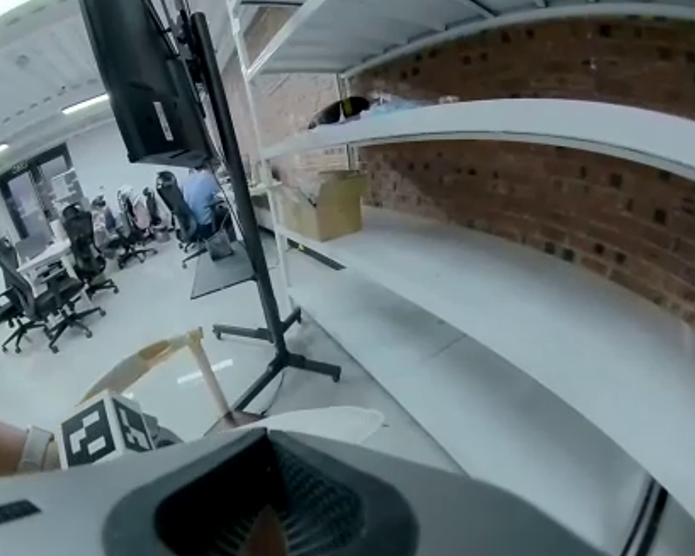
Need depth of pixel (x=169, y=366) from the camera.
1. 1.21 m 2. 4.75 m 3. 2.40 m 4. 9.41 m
1
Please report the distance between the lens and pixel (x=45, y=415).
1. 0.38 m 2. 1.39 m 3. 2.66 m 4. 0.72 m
4
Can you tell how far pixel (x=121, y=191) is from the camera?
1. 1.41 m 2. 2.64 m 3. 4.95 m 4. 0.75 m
2
